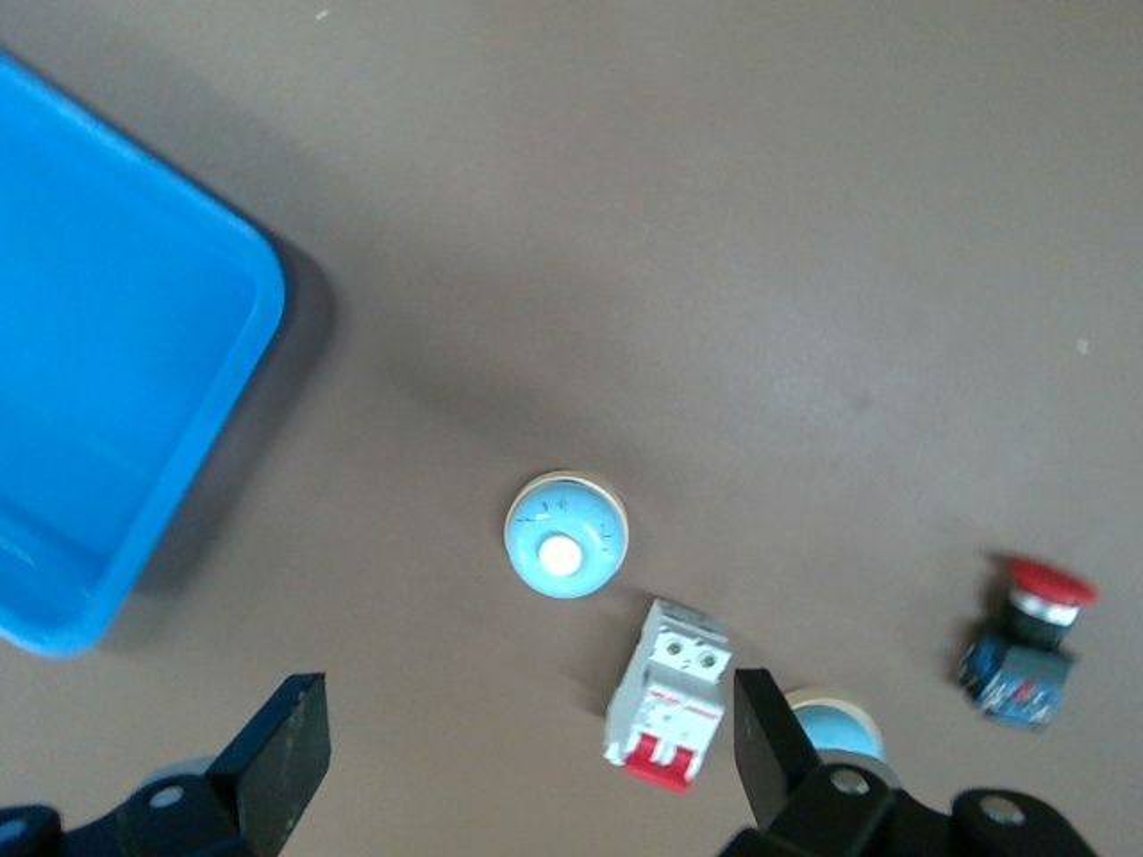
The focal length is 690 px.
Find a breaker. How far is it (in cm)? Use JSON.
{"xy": [672, 695], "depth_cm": 31.4}
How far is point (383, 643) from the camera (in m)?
0.390
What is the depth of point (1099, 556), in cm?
35.4
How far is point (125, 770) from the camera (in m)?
0.416
